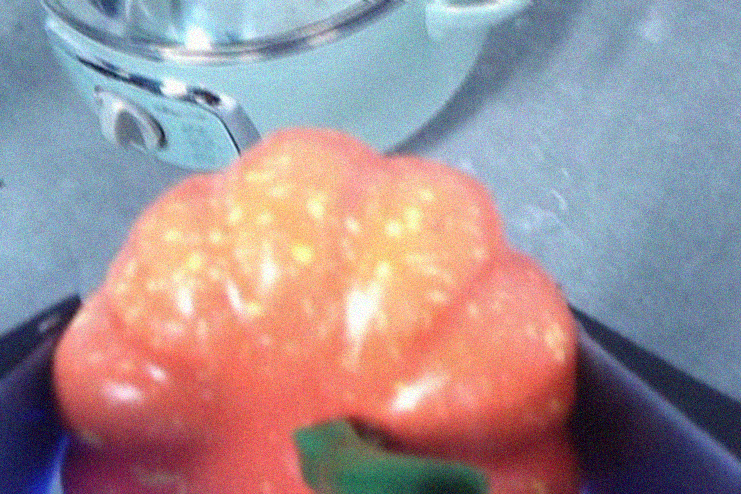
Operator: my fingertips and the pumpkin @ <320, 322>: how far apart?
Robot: approximately 0.046 m
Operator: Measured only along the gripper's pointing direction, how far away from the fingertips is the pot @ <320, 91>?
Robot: approximately 0.205 m
